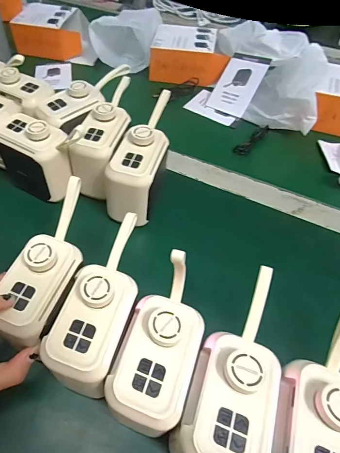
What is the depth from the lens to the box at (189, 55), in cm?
59.4
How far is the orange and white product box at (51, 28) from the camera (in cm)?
64.8
